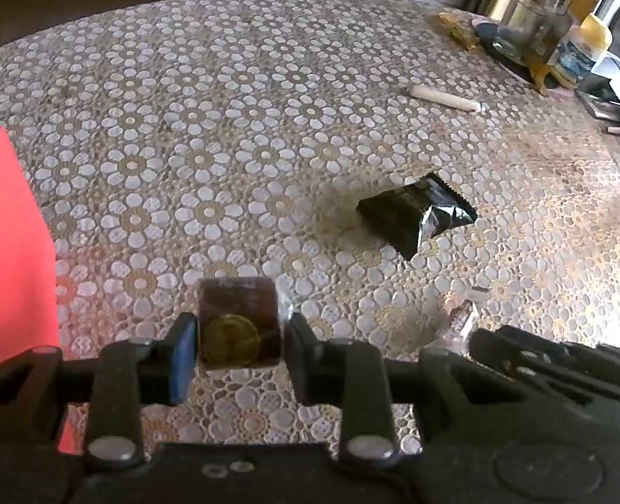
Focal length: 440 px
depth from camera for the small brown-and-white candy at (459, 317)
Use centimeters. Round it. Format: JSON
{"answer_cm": 28}
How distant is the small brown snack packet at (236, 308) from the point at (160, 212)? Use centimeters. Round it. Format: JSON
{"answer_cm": 17}
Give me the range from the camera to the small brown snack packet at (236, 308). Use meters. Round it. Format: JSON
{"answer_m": 0.13}
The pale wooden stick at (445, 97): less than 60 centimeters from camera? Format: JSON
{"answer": true}
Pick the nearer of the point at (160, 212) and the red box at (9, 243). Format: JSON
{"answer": "red box at (9, 243)"}
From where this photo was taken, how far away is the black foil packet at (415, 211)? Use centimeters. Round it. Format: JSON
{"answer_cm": 29}
